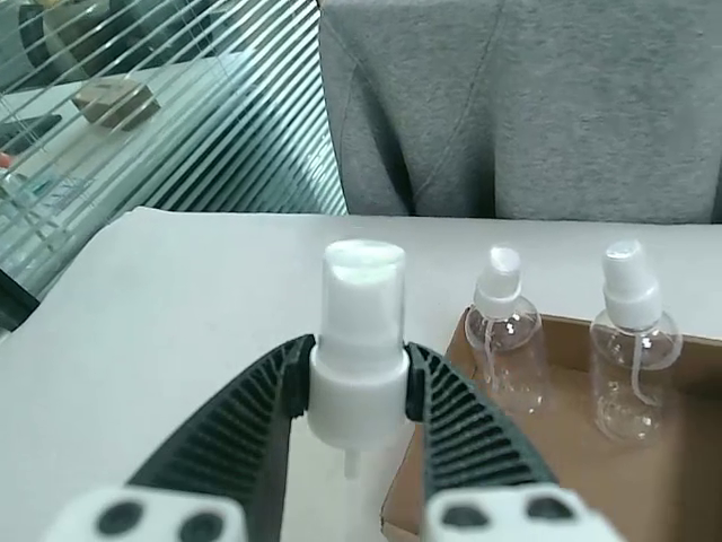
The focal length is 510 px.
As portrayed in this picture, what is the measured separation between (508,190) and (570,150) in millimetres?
68

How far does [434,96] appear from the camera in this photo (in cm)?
43.6

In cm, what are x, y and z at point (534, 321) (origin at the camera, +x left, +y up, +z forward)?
(-8.9, -2.7, 27.6)

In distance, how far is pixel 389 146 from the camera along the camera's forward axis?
0.521 metres

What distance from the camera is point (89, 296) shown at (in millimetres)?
596

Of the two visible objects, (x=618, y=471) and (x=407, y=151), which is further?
(x=407, y=151)

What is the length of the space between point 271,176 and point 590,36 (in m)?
0.817

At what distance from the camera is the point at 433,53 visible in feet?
1.331

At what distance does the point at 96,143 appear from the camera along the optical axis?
2.532 ft

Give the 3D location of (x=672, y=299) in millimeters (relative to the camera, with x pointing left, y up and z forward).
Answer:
(-209, -20, 352)

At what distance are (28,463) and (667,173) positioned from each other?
57.6 cm

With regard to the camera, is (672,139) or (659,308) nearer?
(659,308)

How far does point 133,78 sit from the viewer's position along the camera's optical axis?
2.665 feet

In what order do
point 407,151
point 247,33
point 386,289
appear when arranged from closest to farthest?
point 386,289 < point 407,151 < point 247,33

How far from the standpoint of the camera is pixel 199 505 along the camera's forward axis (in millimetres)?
73

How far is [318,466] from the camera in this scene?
353 millimetres

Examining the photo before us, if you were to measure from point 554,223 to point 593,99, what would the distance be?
11.1cm

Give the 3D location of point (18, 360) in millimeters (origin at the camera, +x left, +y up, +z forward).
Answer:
(383, -97, 554)

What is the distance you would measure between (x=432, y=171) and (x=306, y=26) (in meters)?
0.764

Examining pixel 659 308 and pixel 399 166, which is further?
pixel 399 166

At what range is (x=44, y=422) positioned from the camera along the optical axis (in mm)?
475

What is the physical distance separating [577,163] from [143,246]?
0.502m

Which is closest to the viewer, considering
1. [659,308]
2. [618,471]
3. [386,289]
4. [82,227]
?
[386,289]
